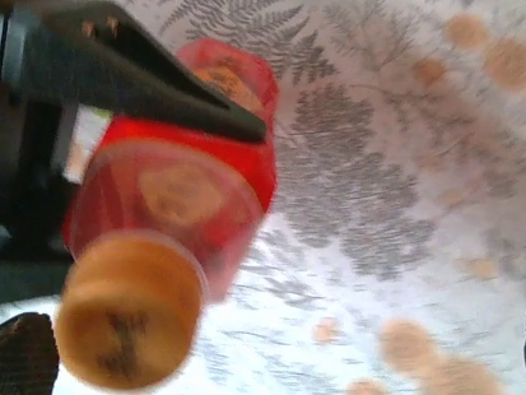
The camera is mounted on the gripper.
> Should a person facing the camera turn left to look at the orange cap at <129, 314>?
no
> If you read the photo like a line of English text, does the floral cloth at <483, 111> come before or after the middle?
after
